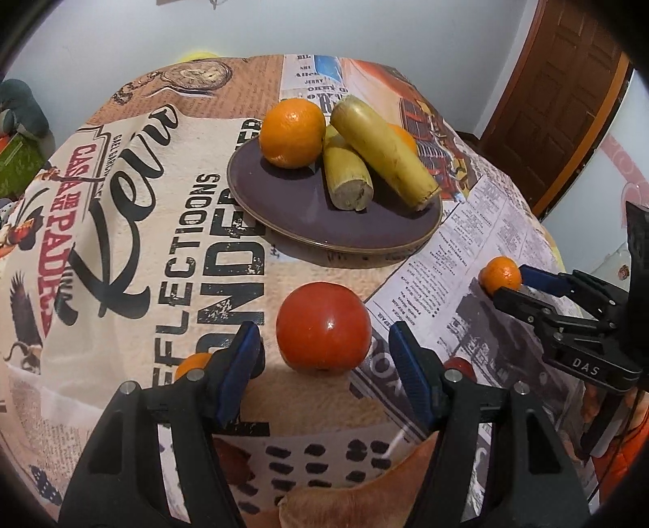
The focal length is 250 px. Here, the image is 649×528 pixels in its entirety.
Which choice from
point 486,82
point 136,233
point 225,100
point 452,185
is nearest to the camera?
point 136,233

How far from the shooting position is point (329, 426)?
11.0 centimetres

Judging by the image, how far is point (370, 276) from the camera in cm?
16.9

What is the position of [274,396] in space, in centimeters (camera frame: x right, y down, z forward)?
(-2.7, 7.2, 11.7)

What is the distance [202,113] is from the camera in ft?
0.860

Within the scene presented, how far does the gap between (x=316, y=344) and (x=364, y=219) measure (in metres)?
0.122

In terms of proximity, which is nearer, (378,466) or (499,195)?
(378,466)

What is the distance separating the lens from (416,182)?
17.6 centimetres

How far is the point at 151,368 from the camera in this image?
11.0 centimetres

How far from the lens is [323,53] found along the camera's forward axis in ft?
3.020

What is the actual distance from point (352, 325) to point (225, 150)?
228 mm

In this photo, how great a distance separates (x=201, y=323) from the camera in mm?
131

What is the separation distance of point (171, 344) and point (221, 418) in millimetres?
82

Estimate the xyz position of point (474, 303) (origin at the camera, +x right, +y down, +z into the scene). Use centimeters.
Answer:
(11.9, 3.4, 17.2)

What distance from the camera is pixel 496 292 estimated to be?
154mm

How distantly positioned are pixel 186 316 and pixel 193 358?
37mm

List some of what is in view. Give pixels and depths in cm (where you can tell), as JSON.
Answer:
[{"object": "small orange fruit", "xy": [193, 363]}, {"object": "large glossy red round fruit", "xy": [324, 327], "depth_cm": 10.3}]

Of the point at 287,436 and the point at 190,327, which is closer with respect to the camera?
the point at 287,436
